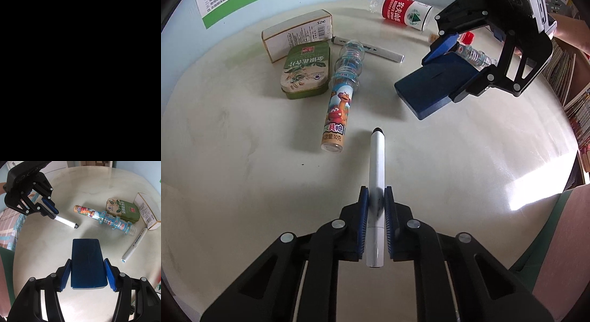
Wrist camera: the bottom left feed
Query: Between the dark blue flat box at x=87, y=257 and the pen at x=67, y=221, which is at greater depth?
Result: the pen
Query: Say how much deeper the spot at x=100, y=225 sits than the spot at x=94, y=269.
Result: 2.8in
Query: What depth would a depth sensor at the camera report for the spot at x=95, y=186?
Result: 9.0in
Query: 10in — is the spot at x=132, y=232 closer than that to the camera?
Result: yes
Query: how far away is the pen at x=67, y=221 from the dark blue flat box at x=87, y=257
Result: 3.9in
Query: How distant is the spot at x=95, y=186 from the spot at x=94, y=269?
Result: 11.1in
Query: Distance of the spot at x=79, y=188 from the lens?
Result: 9.2in
